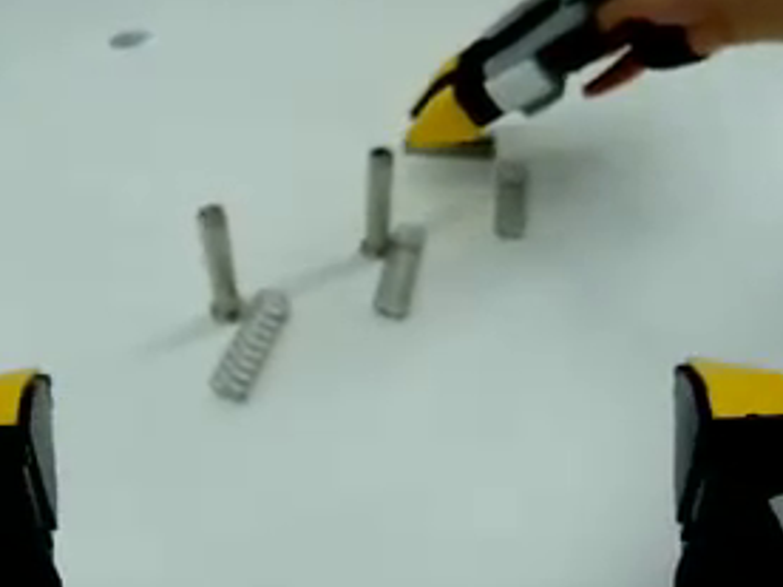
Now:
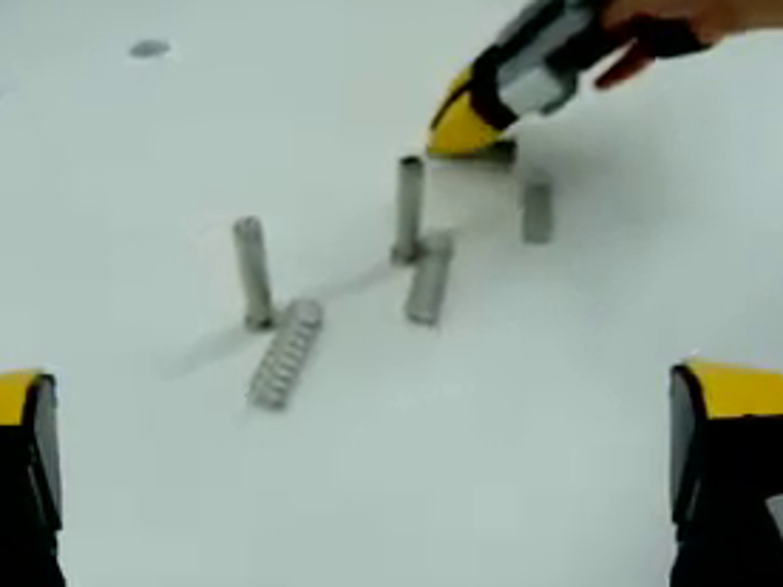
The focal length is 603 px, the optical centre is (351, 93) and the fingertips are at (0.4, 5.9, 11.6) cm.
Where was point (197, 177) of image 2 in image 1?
[173, 169]
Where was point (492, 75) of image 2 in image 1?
[479, 67]
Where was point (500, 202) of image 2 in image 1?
[475, 198]
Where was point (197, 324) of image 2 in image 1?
[170, 314]
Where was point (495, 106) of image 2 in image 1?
[479, 99]
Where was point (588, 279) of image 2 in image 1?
[564, 275]
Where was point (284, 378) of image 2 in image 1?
[248, 371]
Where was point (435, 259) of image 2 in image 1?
[405, 253]
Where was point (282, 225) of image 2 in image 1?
[252, 216]
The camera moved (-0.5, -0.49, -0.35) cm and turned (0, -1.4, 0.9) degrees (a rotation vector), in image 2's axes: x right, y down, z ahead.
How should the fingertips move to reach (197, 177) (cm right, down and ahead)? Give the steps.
Same point in image 1: (173, 169)
Lens distortion: small
With the camera's turn undone = (173, 169) rotated by (0, 1.4, -0.9) degrees = (190, 171)
Parallax in x = 190 - 197 = -7 px, too small to triangulate
Estimated depth ~ 36.2 cm
Right of the camera ~ -9.6 cm
Down from the camera ~ 5.2 cm
From the fingertips = (right, down, depth) - fingertips = (-9.6, 5.2, 36.2) - (0.4, 5.9, 11.6) = (-10.0, -0.7, 24.6) cm
Is that point where the fingertips would close? no
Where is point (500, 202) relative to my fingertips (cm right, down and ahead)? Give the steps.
Same point in image 1: (475, 198)
Lens distortion: small
With the camera's turn undone = (475, 198) rotated by (0, 1.4, -0.9) degrees = (492, 196)
Parallax in x = 492 - 500 = -8 px, too small to triangulate
Estimated depth ~ 33.7 cm
Right of the camera ~ 8.6 cm
Down from the camera ~ 6.3 cm
From the fingertips = (right, down, depth) - fingertips = (8.6, 6.3, 33.7) - (0.4, 5.9, 11.6) = (8.2, 0.4, 22.1) cm
Is that point where the fingertips would close? no
